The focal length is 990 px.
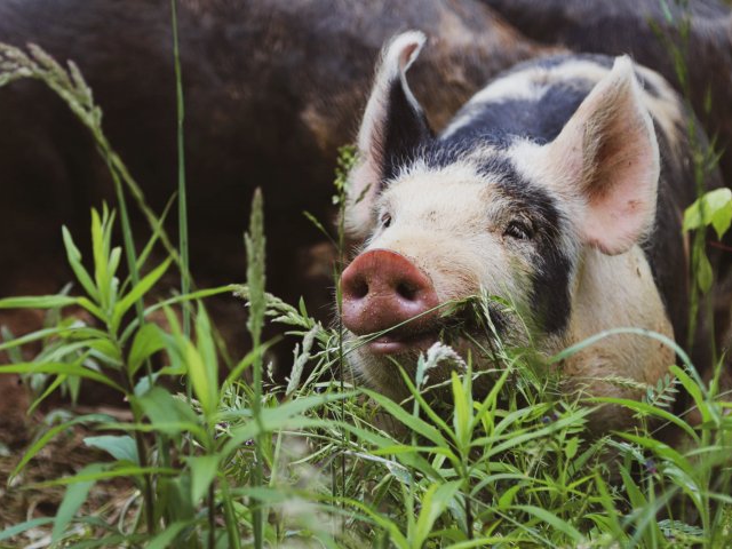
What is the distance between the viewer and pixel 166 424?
3.60 feet

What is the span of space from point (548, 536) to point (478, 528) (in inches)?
4.1

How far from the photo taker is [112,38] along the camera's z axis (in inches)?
149

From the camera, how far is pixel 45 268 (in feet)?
13.0

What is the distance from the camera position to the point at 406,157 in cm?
263

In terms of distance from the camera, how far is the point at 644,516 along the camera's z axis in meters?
1.28

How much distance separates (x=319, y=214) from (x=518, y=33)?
113cm

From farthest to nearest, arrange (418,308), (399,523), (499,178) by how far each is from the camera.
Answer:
(499,178) > (418,308) > (399,523)

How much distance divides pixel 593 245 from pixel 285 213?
70.3 inches

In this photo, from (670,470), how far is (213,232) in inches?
114

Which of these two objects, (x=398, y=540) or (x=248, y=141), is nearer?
(x=398, y=540)

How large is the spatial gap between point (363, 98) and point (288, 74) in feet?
1.01

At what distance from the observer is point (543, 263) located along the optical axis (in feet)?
7.76

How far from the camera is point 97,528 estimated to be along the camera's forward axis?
2.26 metres

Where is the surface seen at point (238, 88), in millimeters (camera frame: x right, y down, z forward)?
(-498, -726, 3873)

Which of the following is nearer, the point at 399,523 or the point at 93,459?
the point at 399,523

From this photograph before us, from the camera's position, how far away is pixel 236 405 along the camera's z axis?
1.56 m

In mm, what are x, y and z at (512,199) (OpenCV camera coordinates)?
(345, -176, 2336)

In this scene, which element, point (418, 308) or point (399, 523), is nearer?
point (399, 523)

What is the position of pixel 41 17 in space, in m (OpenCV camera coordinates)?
(-1.23, -0.97, 3.75)

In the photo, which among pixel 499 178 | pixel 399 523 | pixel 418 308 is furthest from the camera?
pixel 499 178

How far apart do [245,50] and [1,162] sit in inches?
40.2

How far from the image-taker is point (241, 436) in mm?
1099
